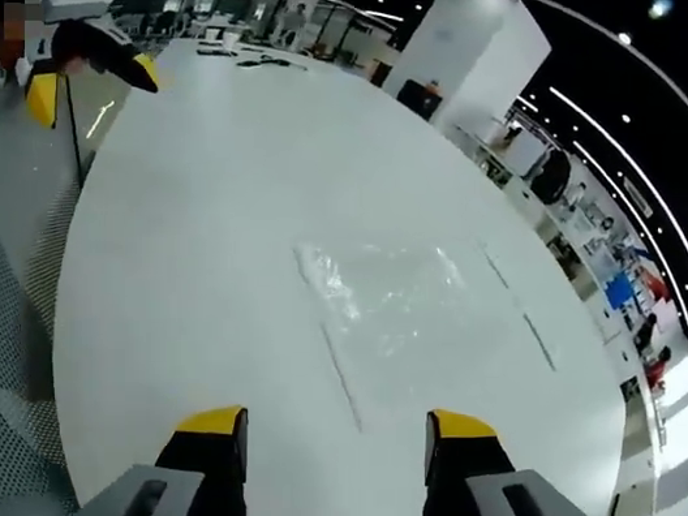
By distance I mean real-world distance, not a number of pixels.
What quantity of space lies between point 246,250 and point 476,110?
3.054m

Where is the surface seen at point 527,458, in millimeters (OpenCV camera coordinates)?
(213, 220, 197)

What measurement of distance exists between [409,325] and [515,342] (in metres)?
0.200

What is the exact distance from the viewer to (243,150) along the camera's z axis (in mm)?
330

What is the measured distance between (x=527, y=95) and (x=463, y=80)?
4.114 meters

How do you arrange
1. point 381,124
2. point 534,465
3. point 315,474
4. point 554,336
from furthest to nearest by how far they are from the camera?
point 381,124 > point 554,336 > point 534,465 > point 315,474

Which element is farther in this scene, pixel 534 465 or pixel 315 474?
pixel 534 465

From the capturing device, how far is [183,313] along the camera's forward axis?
16.4 centimetres

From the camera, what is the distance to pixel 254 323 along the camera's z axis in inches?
7.29

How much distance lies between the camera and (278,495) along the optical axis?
0.369 feet

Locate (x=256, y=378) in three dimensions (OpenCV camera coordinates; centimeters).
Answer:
(-5.7, 7.8, 15.9)

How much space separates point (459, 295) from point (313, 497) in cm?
28.1

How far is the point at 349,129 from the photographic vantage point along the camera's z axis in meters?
0.562

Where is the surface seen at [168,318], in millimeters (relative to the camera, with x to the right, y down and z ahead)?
(-119, 39, 156)

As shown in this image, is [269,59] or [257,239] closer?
[257,239]

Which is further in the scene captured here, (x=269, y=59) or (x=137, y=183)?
(x=269, y=59)

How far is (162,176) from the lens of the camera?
23.7 centimetres

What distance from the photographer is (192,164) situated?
26.9 centimetres

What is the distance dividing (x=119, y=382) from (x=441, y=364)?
0.263 metres

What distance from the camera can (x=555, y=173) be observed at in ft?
5.932

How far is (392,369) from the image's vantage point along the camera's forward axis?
0.211 metres

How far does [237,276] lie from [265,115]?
0.368m

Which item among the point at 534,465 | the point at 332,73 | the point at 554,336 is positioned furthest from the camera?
the point at 332,73
